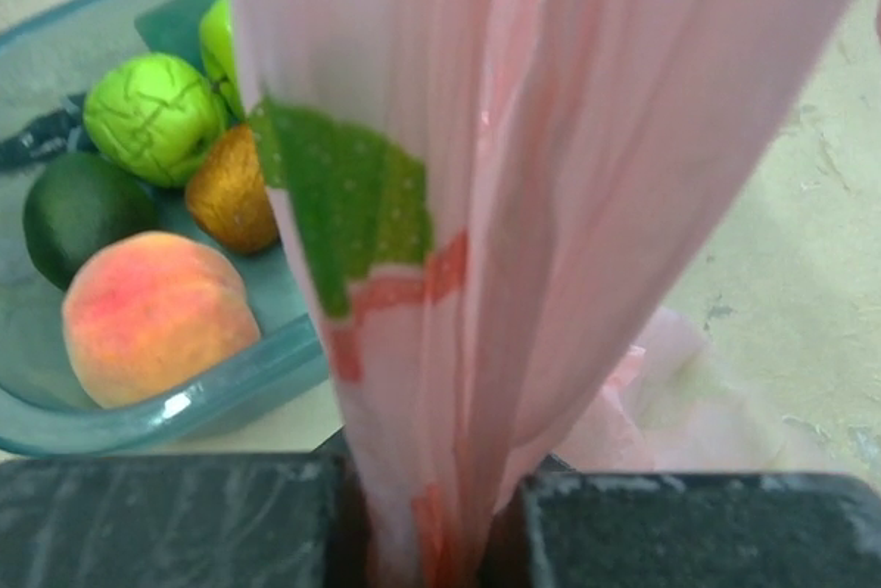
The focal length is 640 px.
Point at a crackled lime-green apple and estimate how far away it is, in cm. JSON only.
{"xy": [156, 115], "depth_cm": 31.0}
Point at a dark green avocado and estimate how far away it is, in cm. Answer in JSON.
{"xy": [81, 207], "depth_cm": 28.9}
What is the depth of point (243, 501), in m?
0.032
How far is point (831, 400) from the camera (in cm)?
26.6
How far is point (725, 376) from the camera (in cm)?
27.4
